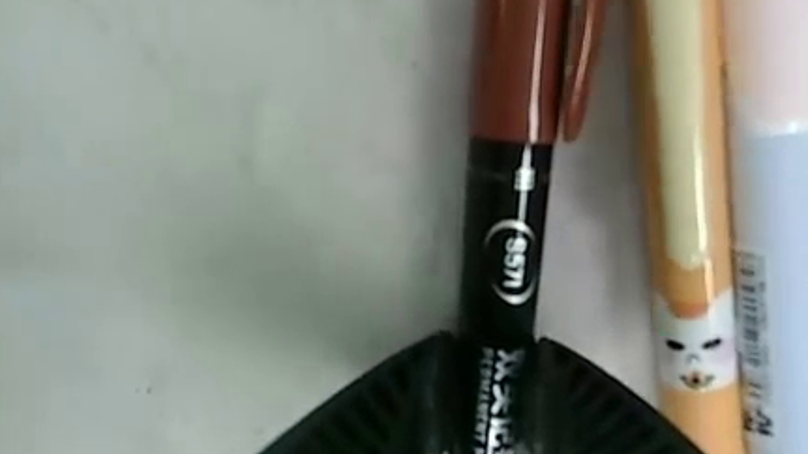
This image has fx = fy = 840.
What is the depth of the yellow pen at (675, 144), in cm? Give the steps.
Actual size ~ 1.1 cm
Opposite edges: (639, 147), (725, 142)
Size in the image = sqrt((725 - 639)**2 + (147 - 142)**2) = 86 px
Depth = focal length * actual size / size in the image = 840 * 1.1 / 86 = 10.7 cm
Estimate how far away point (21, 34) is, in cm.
10.6
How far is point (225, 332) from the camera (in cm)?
11.7
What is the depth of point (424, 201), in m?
0.116
